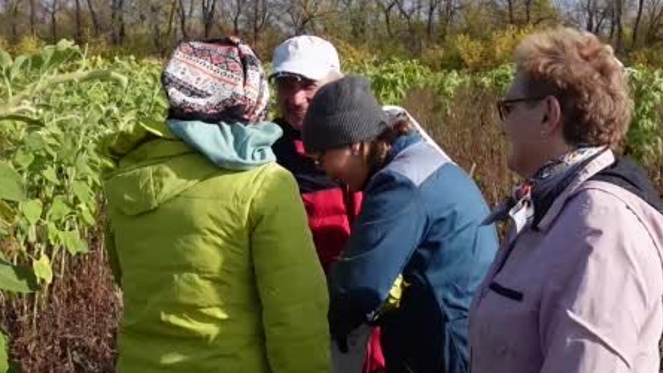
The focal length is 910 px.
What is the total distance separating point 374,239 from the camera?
2060mm

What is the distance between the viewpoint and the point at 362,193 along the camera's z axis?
8.15ft

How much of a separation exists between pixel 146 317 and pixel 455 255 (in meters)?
0.72

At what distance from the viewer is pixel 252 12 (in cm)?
6466

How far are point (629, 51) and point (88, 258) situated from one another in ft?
174

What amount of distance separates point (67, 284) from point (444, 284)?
289 centimetres

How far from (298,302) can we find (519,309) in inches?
23.2

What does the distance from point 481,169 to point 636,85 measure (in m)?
3.32

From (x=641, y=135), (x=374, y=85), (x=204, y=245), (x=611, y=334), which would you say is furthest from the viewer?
(x=374, y=85)

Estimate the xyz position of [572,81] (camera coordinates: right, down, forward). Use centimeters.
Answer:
(43, -19, 160)

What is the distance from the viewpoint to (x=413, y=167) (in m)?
2.14

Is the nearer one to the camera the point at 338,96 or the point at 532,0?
the point at 338,96

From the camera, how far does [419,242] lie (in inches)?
84.3

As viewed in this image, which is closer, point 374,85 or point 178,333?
point 178,333

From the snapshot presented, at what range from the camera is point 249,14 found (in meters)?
64.7

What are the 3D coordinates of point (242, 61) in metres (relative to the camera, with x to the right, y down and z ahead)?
(-0.20, -0.28, 2.04)

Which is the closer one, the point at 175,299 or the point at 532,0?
the point at 175,299

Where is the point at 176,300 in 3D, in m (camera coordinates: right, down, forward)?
(-0.33, 0.24, 1.97)

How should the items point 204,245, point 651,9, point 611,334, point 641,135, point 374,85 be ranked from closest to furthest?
1. point 611,334
2. point 204,245
3. point 641,135
4. point 374,85
5. point 651,9

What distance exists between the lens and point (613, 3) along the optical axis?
5968 centimetres

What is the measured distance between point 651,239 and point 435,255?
78 cm

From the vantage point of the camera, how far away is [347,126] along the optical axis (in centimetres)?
222

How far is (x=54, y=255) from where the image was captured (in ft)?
15.3
